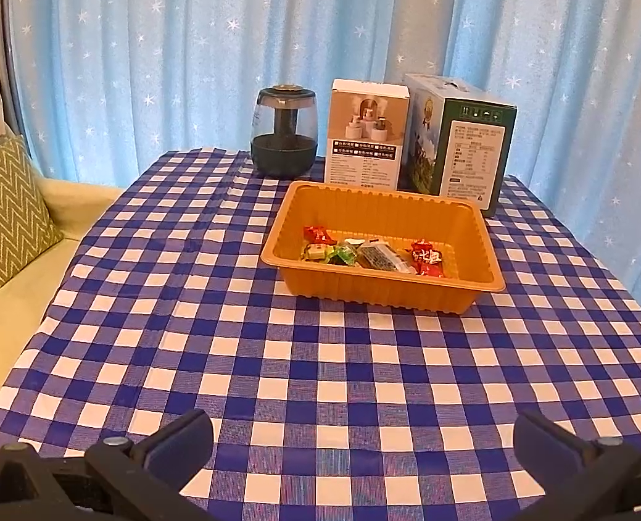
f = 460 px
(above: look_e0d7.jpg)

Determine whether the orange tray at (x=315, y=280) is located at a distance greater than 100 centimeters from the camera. No.
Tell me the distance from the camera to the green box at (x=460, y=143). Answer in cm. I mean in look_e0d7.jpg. Close to 69.5 centimeters.
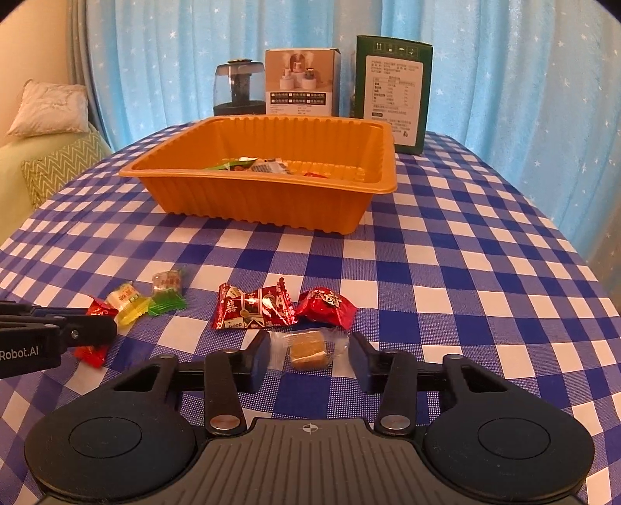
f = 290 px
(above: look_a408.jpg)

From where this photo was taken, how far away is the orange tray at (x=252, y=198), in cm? Depth: 24.8 centimeters.
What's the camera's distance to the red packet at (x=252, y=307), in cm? Roughly 17.6 centimeters from the viewpoint.
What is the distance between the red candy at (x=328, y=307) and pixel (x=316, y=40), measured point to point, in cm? Straight line: 86.5 centimeters.
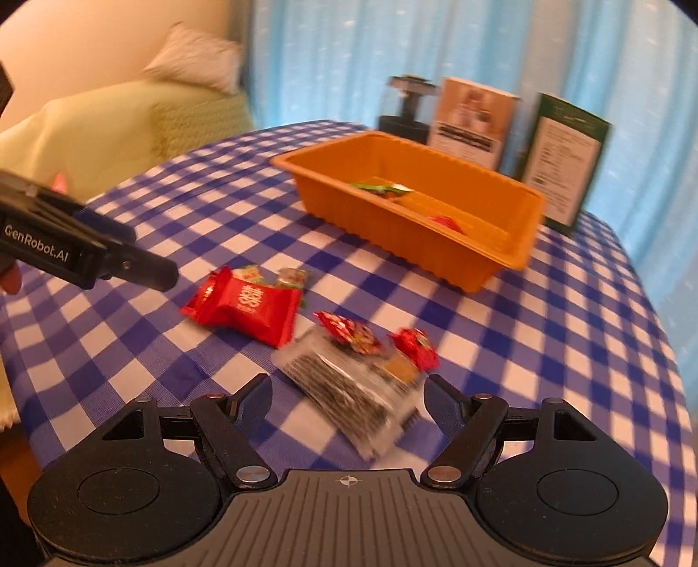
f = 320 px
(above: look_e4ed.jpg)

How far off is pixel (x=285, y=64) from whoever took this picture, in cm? I'd estimate 109.4 centimeters.
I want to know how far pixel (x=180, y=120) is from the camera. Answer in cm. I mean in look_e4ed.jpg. Approximately 101.1 centimeters.
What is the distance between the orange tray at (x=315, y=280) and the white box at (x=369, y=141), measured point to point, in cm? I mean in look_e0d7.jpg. I'd say 36.0 centimeters.
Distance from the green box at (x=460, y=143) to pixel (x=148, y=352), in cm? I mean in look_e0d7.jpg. Looks like 54.7 centimeters.
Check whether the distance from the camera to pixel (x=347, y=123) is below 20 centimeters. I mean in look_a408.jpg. No.
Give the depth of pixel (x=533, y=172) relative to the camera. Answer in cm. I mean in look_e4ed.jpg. I'd estimate 41.2 centimeters.
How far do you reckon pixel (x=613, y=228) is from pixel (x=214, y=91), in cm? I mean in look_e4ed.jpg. Around 151.9 centimeters, point to point.
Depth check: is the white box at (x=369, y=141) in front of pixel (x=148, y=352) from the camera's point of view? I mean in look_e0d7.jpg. No.
